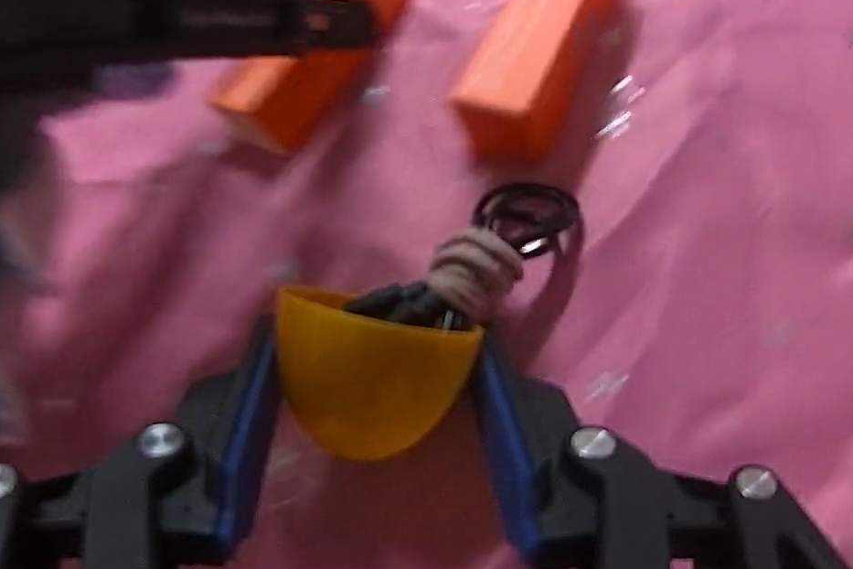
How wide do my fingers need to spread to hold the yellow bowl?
3.5 cm
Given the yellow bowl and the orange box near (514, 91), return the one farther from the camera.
the orange box
